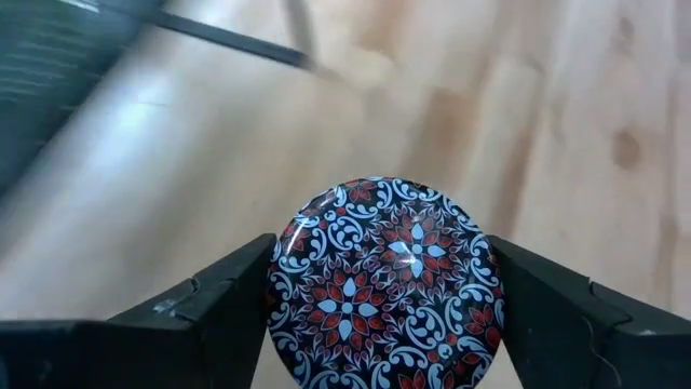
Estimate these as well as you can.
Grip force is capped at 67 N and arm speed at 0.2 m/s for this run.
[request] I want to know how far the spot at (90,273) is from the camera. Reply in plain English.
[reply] 23.3 cm or so.
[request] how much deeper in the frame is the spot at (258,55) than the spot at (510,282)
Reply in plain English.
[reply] Something like 22.0 cm.
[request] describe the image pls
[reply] A round, glossy object with a red, white and black floral pattern sits between two black gripper fingers, above a blurry light wood surface.
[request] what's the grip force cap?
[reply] The grip force is capped at 67 N.
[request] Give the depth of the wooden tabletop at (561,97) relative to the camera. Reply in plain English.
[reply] The depth is 27.9 cm.
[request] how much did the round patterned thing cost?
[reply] Can't tell from a photo.
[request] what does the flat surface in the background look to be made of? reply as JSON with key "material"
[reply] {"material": "wood"}
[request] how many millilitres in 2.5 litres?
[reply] 2500 mL
